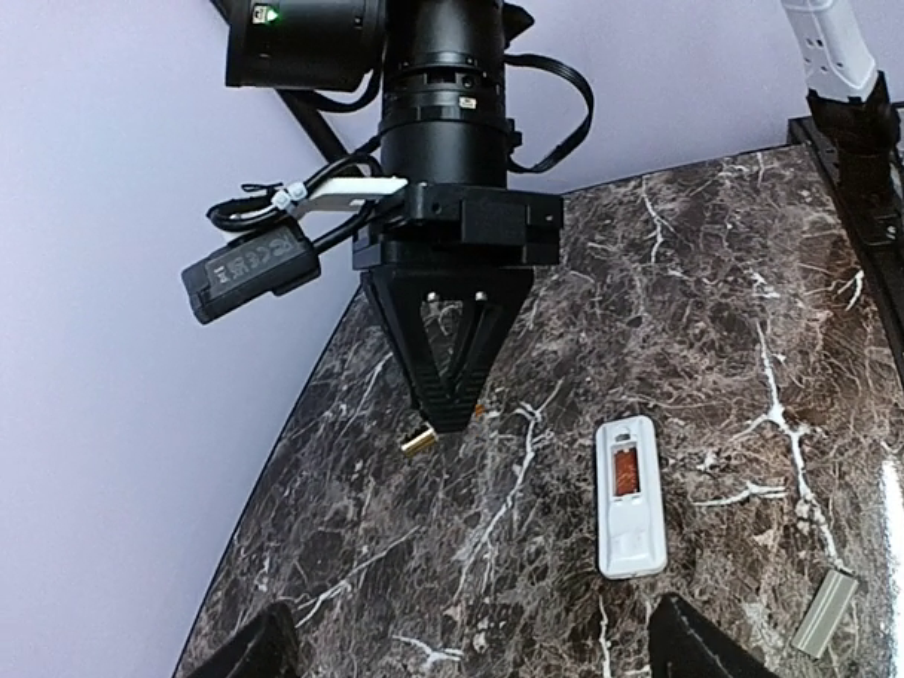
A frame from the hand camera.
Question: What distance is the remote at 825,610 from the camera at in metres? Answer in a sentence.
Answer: From the viewpoint of this photo, the remote at 825,610 is 0.236 meters away.

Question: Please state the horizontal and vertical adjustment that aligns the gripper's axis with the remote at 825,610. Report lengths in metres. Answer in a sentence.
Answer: The sideways and vertical offset from the gripper's axis to the remote at 825,610 is 0.224 meters right and 0.153 meters down.

